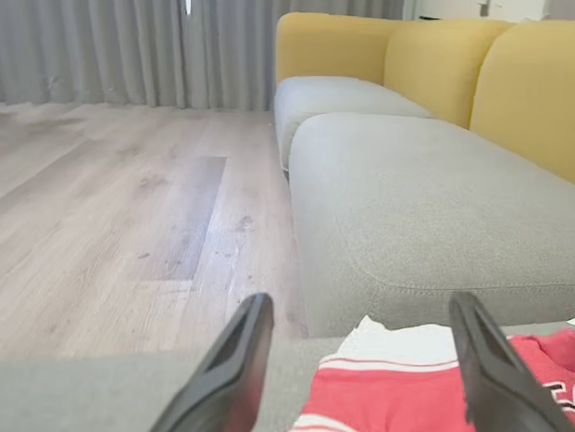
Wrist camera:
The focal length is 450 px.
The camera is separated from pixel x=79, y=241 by 140 centimetres.
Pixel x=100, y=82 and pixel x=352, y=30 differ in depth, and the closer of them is pixel x=352, y=30.
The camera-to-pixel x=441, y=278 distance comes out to 53 centimetres.
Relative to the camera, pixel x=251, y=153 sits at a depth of 240 centimetres.
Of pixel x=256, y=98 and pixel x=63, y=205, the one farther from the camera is pixel x=256, y=98.
